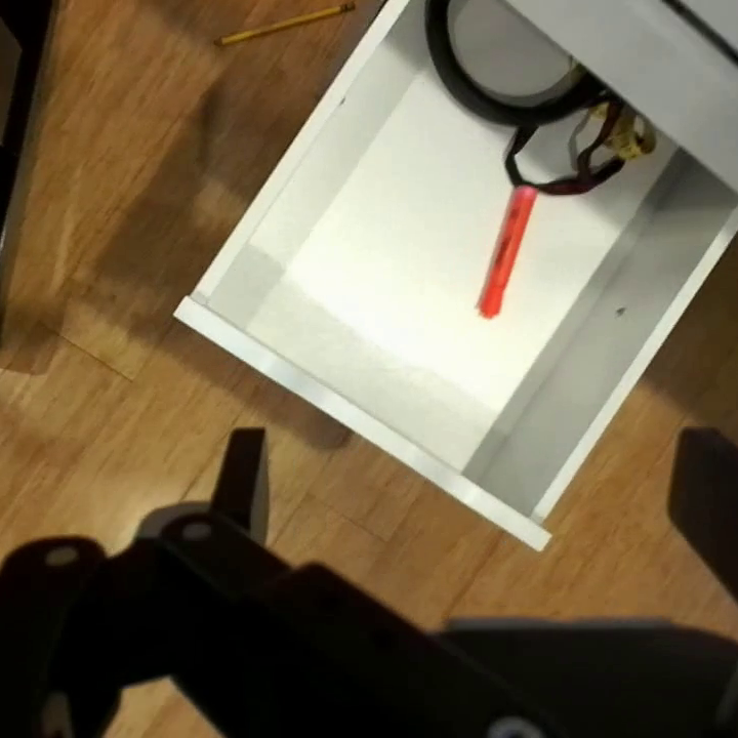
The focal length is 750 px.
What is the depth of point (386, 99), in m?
0.65
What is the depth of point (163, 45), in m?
0.94
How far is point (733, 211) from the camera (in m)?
0.58
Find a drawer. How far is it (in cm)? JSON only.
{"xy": [337, 293], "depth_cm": 65.9}
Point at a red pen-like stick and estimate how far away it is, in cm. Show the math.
Position in the image: (524, 196)
Edge pixels: (485, 316), (526, 187)
Size in the image = √((526 - 485)² + (316 - 187)²) = 135 px
True size ≈ 12.1 cm
Depth = focal length · true size / size in the image = 750 · 12.1 / 135 = 67.2 cm
